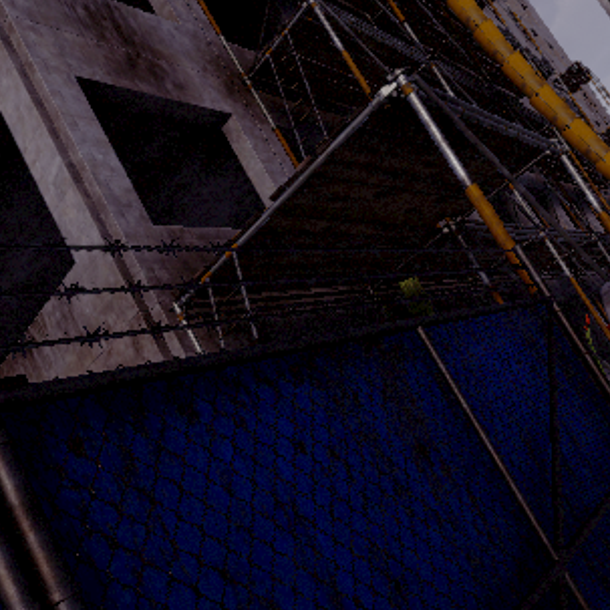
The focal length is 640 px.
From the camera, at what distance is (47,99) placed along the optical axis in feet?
25.1

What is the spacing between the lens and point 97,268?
713 centimetres

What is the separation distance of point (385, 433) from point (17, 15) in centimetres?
789

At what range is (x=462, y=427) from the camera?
2.69 m

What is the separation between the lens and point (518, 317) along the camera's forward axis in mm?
3957

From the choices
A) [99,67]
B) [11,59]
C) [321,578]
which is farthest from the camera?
[99,67]

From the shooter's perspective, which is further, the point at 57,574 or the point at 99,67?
the point at 99,67

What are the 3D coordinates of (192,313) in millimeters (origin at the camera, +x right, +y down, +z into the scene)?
(-1269, 124, 7131)

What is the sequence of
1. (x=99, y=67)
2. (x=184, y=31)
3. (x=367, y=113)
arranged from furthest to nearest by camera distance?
(x=184, y=31)
(x=99, y=67)
(x=367, y=113)

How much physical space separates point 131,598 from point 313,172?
4.72 metres

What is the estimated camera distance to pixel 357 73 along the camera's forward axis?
9.90m

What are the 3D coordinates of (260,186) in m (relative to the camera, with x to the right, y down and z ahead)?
(-0.73, -1.74, 10.34)

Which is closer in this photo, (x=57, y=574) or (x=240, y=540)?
(x=57, y=574)

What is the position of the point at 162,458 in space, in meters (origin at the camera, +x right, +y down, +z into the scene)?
(-0.35, 0.38, 1.52)

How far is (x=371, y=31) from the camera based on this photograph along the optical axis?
11733 mm

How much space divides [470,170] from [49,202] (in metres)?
4.80

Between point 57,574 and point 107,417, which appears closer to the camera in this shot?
point 57,574

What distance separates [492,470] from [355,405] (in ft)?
2.65

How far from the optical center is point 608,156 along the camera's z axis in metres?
14.2

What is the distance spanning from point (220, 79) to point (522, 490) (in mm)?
9540

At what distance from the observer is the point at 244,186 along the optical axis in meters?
13.7

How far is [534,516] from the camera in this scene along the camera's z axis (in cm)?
255

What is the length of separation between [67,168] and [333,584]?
21.9ft
